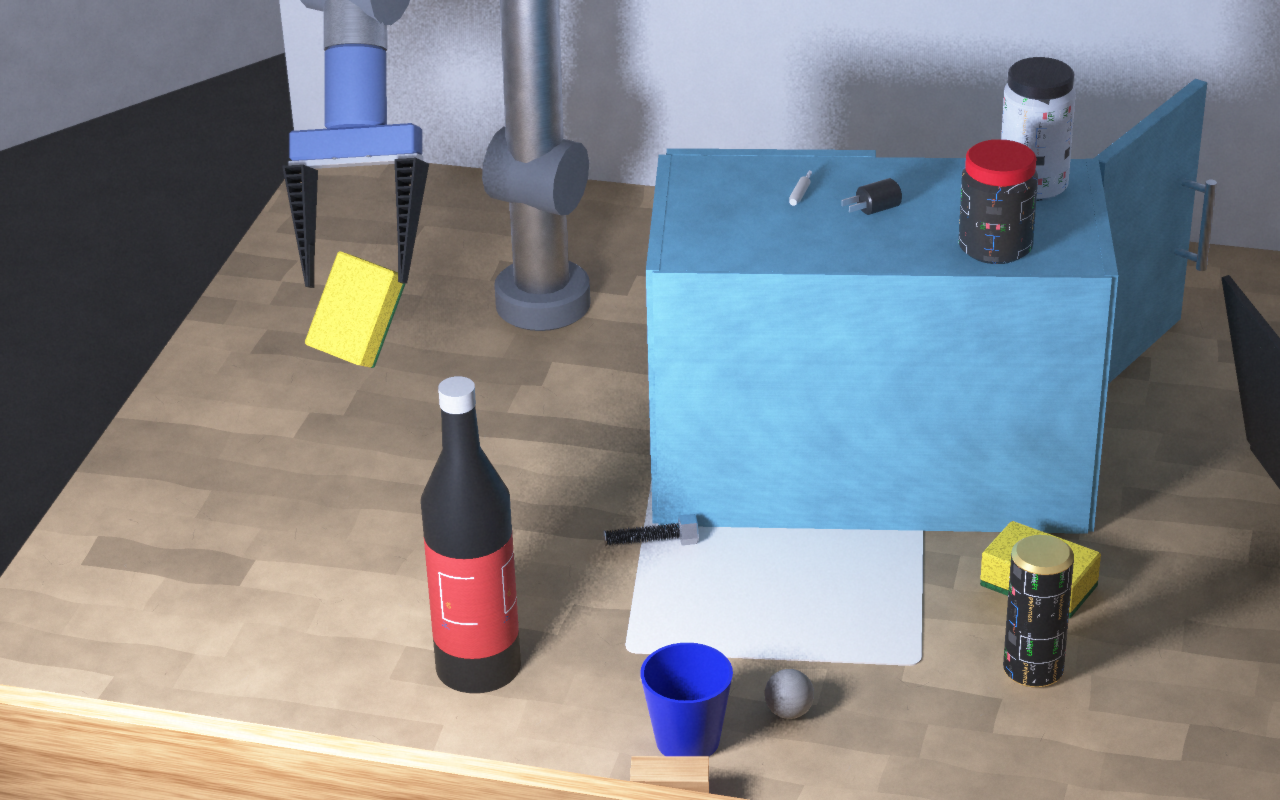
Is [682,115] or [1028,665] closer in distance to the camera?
[1028,665]

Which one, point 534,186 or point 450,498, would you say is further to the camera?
point 534,186

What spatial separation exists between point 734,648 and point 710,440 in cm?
20.6

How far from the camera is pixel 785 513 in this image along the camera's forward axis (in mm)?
2443

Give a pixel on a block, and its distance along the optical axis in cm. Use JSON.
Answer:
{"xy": [672, 771], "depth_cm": 212.3}

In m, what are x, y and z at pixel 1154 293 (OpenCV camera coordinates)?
(0.527, -0.109, 2.647)

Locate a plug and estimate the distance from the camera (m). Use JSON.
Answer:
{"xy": [800, 189], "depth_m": 2.394}

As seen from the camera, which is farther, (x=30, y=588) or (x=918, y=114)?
(x=918, y=114)

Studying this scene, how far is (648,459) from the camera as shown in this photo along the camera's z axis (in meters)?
2.55

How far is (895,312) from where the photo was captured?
2308 mm

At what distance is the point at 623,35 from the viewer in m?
2.89

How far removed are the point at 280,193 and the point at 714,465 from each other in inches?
32.22

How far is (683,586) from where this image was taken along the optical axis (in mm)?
2385

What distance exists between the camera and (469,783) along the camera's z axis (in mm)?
1901

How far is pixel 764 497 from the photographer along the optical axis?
7.986ft

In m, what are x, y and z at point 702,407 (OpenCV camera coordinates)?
(0.058, 0.007, 2.380)

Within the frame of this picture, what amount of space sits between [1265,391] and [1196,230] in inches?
18.87

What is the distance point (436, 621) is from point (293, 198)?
0.45 m

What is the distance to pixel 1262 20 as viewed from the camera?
269.8 cm
